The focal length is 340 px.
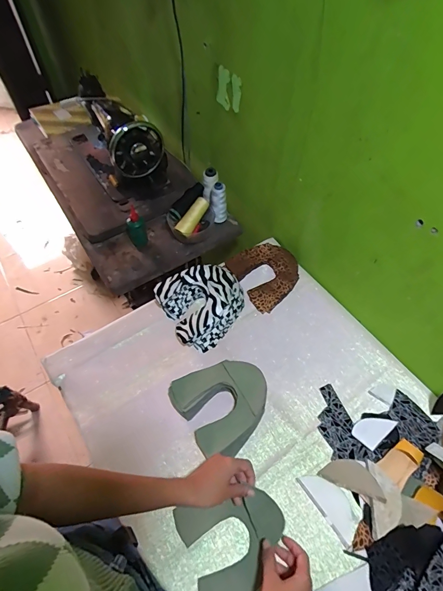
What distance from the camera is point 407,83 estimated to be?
43.8cm

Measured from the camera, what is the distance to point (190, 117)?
93.7 centimetres

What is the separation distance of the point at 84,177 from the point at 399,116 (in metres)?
0.86

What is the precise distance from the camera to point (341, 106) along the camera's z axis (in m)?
0.55

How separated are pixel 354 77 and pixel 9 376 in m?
1.57

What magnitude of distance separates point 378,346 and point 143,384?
496 millimetres

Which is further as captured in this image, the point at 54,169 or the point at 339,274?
the point at 54,169

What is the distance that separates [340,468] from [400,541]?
12.3cm

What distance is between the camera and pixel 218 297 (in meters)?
0.71

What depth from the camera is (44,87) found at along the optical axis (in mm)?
2006

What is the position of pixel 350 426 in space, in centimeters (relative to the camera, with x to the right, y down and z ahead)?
(24.0, 24.3, 62.4)

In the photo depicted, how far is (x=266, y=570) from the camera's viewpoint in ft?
1.52

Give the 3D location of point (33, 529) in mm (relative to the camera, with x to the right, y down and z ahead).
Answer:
(-133, 165, 238)

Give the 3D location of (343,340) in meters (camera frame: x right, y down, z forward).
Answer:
(0.262, 0.096, 0.720)

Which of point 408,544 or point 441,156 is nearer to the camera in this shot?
point 441,156

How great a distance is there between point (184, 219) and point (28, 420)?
1.07 m

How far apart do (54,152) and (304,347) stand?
0.97 meters

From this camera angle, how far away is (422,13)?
0.38 meters

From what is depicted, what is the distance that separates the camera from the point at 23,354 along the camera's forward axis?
4.793 feet

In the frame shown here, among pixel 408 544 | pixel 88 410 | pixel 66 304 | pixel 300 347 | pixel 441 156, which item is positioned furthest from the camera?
pixel 66 304

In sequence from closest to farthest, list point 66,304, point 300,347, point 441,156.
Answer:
1. point 441,156
2. point 300,347
3. point 66,304

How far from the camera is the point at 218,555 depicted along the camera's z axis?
524 millimetres
